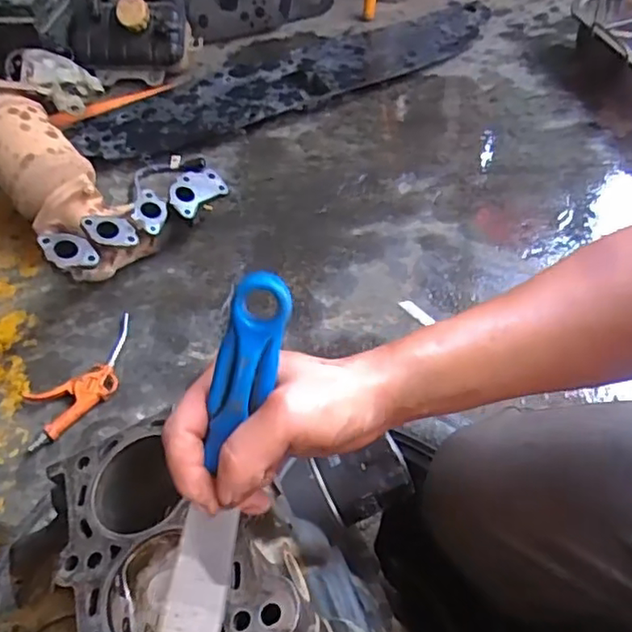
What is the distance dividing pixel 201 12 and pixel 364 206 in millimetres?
669

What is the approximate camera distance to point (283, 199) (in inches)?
44.22

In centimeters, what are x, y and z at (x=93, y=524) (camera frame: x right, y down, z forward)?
(-15.0, 14.1, 40.6)

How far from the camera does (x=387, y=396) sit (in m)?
0.33

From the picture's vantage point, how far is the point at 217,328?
93.8 cm

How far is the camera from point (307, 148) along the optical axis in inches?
48.06

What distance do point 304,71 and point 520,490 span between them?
1088mm

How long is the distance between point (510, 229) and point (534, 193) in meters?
0.09

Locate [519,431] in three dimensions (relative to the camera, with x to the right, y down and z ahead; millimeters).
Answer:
(160, 92, 475)

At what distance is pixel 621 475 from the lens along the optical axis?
0.44 metres

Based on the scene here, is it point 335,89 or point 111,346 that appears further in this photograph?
point 335,89

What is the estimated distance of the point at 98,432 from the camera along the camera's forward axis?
0.84 metres

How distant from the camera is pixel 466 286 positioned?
3.131 feet

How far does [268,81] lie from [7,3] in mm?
538

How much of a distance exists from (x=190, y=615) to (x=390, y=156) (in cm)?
98.9

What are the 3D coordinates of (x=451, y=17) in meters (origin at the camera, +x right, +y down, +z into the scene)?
(0.318, -0.690, 1.477)

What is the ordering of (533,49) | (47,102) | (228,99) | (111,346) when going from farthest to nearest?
(533,49) > (228,99) > (47,102) > (111,346)

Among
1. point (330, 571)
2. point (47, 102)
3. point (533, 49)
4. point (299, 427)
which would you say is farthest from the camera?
point (533, 49)

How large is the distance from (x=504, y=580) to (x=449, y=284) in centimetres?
56.6

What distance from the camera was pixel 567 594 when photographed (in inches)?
17.26

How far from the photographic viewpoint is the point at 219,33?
1.45 meters

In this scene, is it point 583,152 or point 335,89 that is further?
point 335,89

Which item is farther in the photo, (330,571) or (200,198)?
(200,198)
